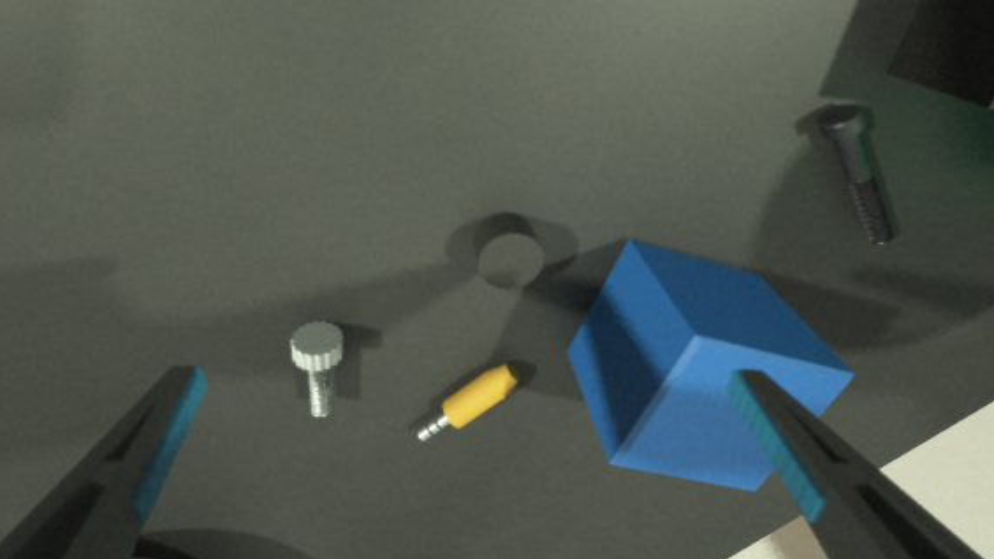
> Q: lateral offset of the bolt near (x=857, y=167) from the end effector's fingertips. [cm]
For the bolt near (x=857, y=167): 10.2 centimetres right.
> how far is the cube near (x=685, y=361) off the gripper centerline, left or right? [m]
Best guess: 0.049 metres right.
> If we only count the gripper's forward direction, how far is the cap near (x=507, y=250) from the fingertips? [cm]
About 4.9 centimetres, forward only.
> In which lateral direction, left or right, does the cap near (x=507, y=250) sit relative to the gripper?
Easy: right.
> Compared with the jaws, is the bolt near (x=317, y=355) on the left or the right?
I'd say left.
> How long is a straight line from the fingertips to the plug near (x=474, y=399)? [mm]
About 80 millimetres.
